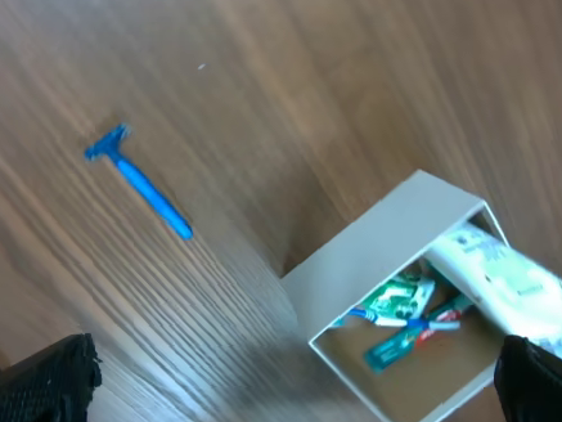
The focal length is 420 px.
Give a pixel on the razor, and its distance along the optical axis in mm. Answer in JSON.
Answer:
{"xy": [138, 180], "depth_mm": 352}

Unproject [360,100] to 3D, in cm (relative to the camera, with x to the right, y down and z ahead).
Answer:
(7.5, -10.3, 38.6)

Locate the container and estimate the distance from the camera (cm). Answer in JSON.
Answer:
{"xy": [382, 254], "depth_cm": 36.1}

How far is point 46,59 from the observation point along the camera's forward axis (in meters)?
0.324

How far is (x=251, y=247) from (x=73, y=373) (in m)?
0.324

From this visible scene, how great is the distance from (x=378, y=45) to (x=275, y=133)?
12.2 centimetres

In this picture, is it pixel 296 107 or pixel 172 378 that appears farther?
pixel 172 378

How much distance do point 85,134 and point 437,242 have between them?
0.303 m

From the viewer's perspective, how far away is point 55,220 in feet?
1.200

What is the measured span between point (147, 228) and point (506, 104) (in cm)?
37.7

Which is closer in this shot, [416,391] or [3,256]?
[3,256]

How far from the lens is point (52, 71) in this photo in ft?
1.075

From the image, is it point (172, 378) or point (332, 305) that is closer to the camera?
point (332, 305)

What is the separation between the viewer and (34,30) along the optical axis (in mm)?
316

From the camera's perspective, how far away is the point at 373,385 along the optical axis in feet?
1.578

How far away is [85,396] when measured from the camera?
0.094m

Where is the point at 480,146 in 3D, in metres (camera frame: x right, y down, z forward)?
(0.210, -0.068, 0.429)

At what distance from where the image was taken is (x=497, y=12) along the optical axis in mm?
384

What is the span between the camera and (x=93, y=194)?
0.365 m
